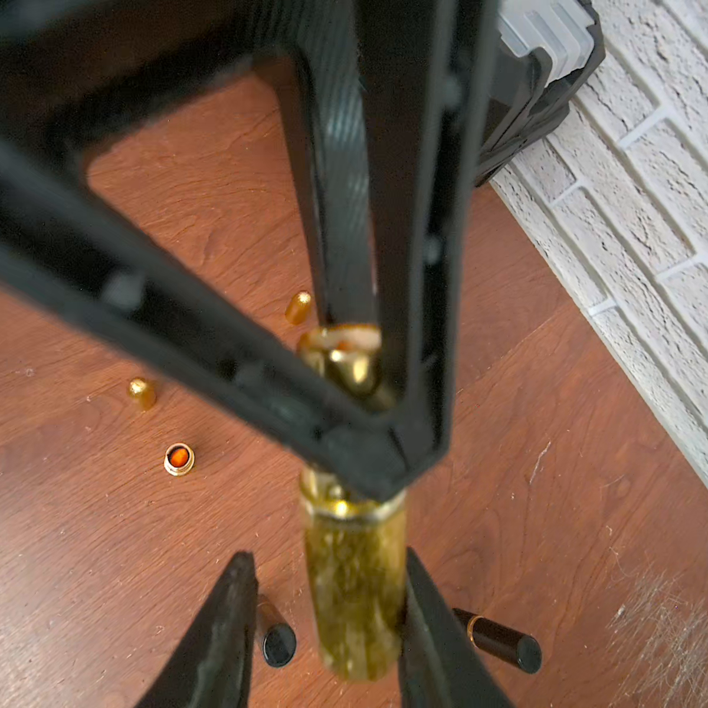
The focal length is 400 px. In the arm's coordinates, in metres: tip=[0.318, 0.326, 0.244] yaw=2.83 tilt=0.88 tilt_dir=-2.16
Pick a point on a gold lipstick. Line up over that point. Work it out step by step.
Gold lipstick: pixel (355, 600)
Spot straight below the gripper: (330, 574)
Error right in the image ≈ -0.004 m
Error up in the image ≈ -0.001 m
Image right, in the arm's axes = (cos(yaw), sin(yaw)) = (cos(2.83), sin(2.83)) = (-0.952, 0.307)
Image up, in the arm's axes = (-sin(yaw), cos(yaw)) = (-0.307, -0.952)
Move = error right × image right + error up × image up = -0.004 × (-0.952, 0.307) + (-0.001) × (-0.307, -0.952) = (0.004, 0.000) m
New position = tip + move = (0.318, 0.326) + (0.004, 0.000) = (0.322, 0.326) m
Distance to move = √(0.004² + 0.000²) = 0.004 m
Already lined up (within 0.02 m)? 0.004 < 0.02, so yes
